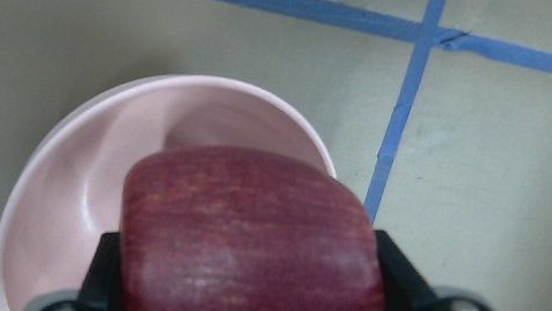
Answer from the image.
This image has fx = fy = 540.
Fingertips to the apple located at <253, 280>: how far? approx. 0.042 meters
